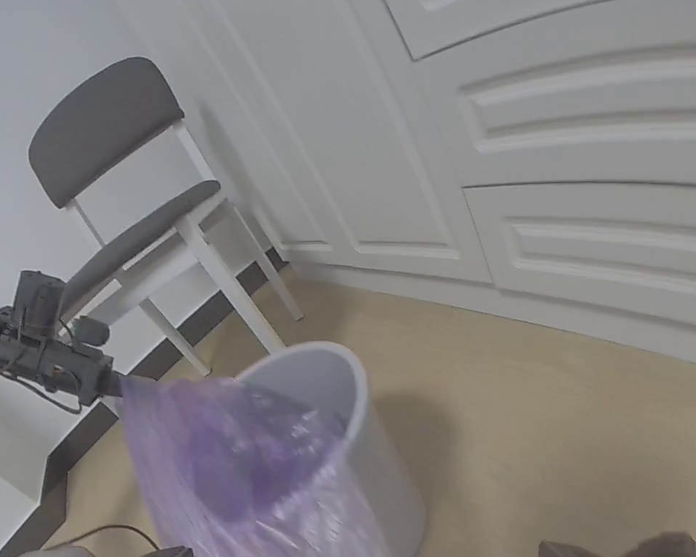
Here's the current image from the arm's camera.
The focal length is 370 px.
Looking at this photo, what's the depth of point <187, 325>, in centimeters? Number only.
137.2
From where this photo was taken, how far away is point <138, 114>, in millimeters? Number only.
754
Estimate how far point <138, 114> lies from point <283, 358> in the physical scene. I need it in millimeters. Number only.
677
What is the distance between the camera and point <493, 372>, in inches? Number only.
22.3
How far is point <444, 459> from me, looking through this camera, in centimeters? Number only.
47.4
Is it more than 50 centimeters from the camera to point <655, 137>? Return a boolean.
False
